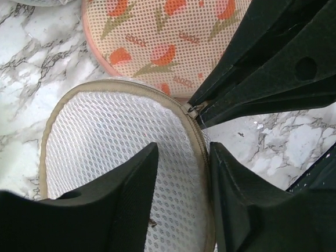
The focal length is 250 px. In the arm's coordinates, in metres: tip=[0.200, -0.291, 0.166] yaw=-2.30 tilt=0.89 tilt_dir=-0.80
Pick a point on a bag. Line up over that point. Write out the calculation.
Bag: pixel (116, 130)
Spot straight below the gripper: (183, 147)
Gap right in the image ≈ -0.041 m
Gap up in the image ≈ 0.009 m
Image right, in the arm's axes = (cos(yaw), sin(yaw)) = (cos(-2.30), sin(-2.30)) = (-0.666, -0.746)
Image up, in the arm's axes = (-sin(yaw), cos(yaw)) = (0.746, -0.666)
Move = gap right × image right + gap up × image up = -0.041 × (-0.666, -0.746) + 0.009 × (0.746, -0.666) = (0.034, 0.025) m
New position = tip + move = (0.200, -0.291) + (0.034, 0.025) = (0.234, -0.266) m
Distance to move = √(0.034² + 0.025²) = 0.042 m
Lined up before moving (within 0.02 m)? 0.042 ≥ 0.02, so no
